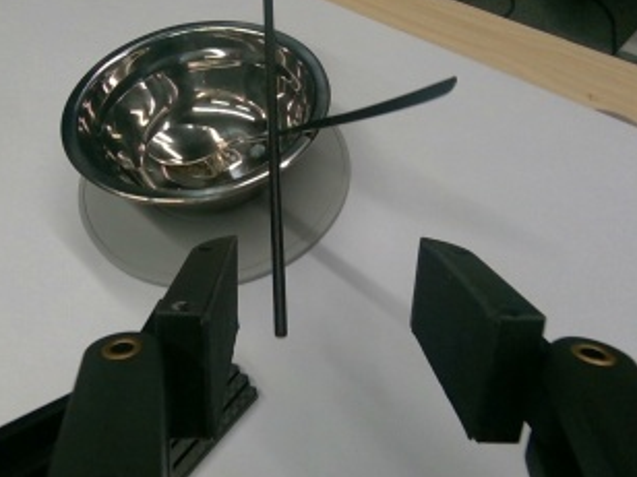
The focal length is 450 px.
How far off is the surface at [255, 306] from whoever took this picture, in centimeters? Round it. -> 22 cm
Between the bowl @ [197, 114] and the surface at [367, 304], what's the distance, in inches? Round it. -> 6 in
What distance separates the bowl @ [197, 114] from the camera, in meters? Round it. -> 0.27 m
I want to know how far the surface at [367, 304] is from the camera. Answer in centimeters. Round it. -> 22 cm
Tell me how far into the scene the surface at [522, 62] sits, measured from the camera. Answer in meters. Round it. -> 0.36 m
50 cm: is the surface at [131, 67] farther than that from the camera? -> nope
